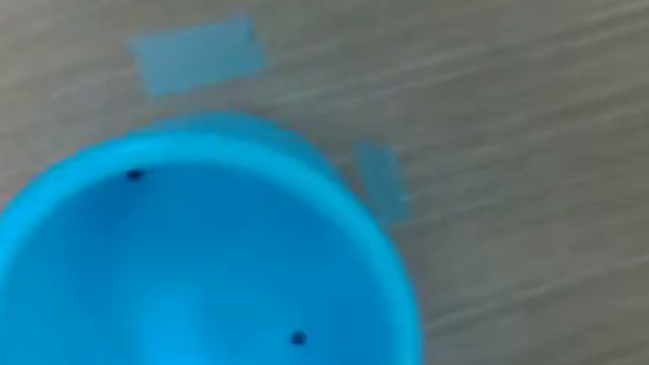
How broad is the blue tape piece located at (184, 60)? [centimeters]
around 1.6 centimetres
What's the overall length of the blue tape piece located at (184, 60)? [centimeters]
around 3.3 centimetres
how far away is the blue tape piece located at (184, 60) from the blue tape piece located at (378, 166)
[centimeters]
around 6.2 centimetres
